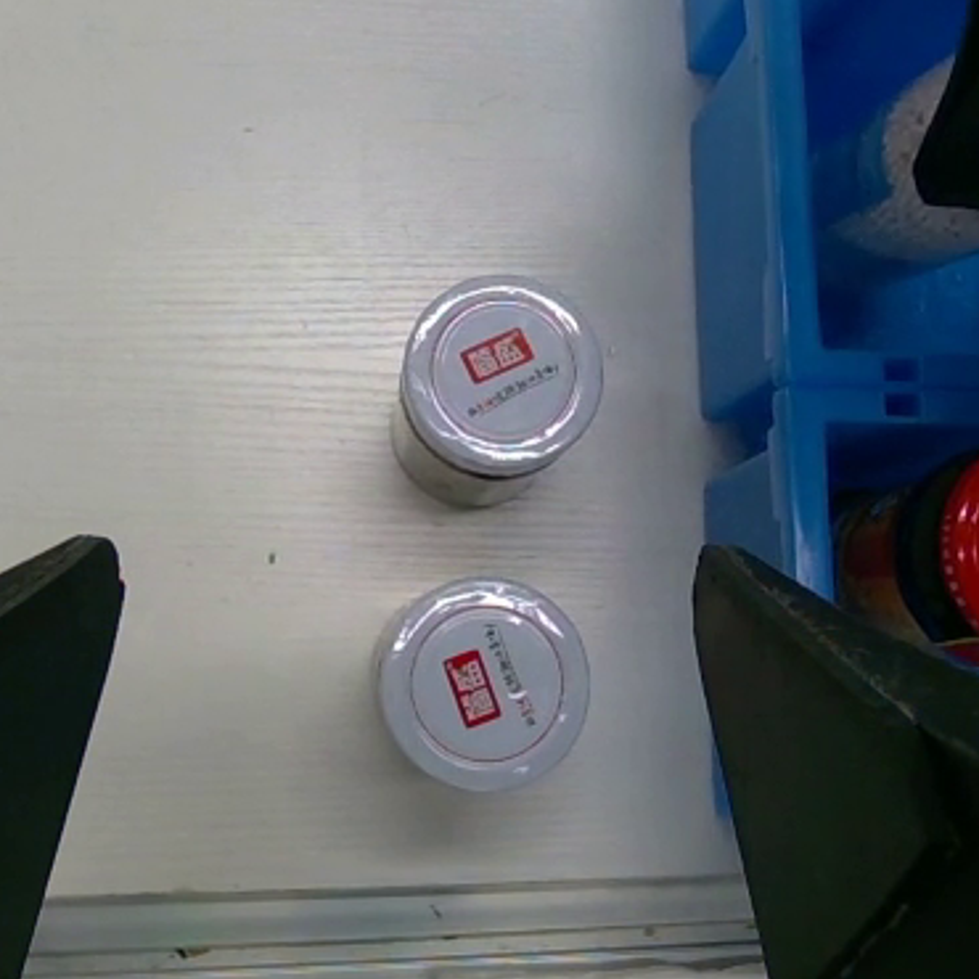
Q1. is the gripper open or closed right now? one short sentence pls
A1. The gripper is open.

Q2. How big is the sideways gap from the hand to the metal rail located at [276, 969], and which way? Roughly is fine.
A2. Left: 2in

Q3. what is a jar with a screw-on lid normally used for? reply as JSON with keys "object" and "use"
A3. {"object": "jar", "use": "storing food or seasoning"}

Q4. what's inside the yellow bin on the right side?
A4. The bin is blue, not yellow; it holds containers.

